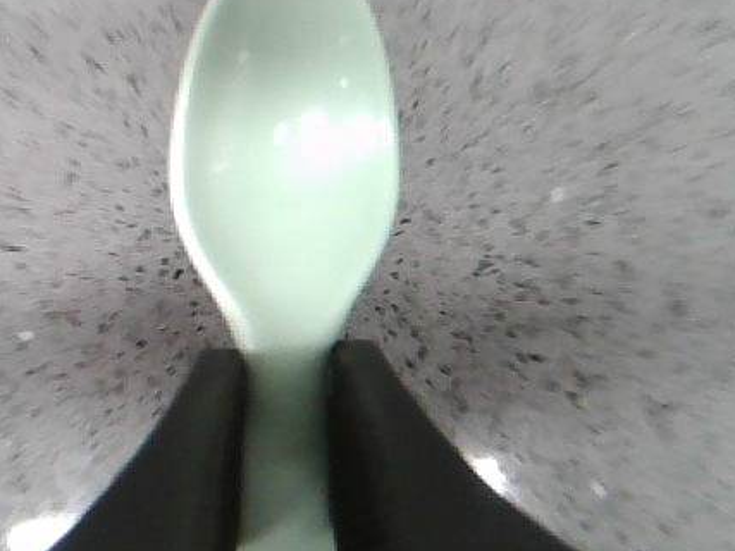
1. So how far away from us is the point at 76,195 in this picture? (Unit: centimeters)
20.4 cm
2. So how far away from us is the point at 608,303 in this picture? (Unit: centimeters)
21.4 cm
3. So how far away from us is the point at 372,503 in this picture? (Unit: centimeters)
9.0 cm
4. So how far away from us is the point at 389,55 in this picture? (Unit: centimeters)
21.1 cm
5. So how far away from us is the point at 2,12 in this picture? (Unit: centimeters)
20.3 cm
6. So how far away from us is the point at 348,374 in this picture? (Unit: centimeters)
10.9 cm
